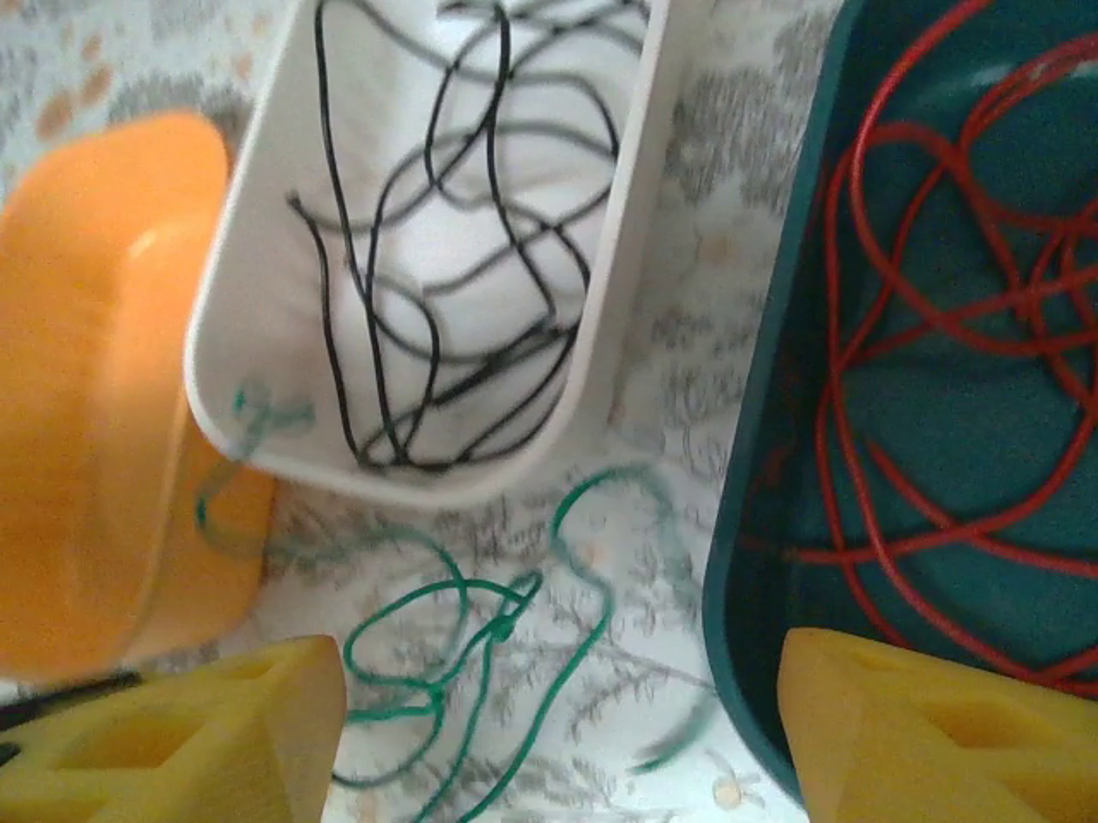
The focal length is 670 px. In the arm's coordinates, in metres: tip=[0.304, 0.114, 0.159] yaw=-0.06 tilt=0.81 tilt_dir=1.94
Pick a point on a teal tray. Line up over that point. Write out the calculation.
Teal tray: at (978, 427)
Spot straight below the gripper: (691, 638)
Error right in the image ~ 0.080 m
Error up in the image ~ 0.058 m
Image right, in the arm's axes = (cos(yaw), sin(yaw)) = (cos(-0.06), sin(-0.06)) = (0.998, -0.060)
Image up, in the arm's axes = (-sin(yaw), cos(yaw)) = (0.060, 0.998)
Move = error right * image right + error up * image up = 0.080 * (0.998, -0.060) + 0.058 * (0.060, 0.998) = (0.083, 0.053) m
Goal = tip + move = (0.304, 0.114) + (0.083, 0.053) = (0.387, 0.167) m
Length of the move = sqrt(0.083**2 + 0.053**2) = 0.098 m
Lined up before the move (within 0.02 m)? 0.098 >= 0.02, so no
